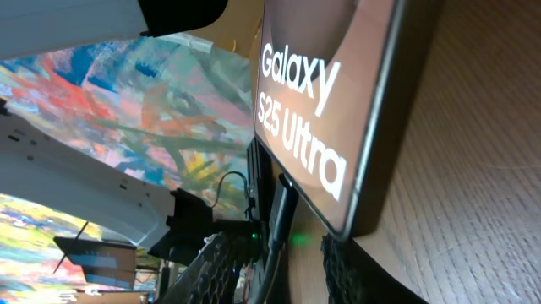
### Which way should you move, and how far in each direction, so you point directly at the phone @ (344, 46)?
right 0.016 m / up 0.067 m

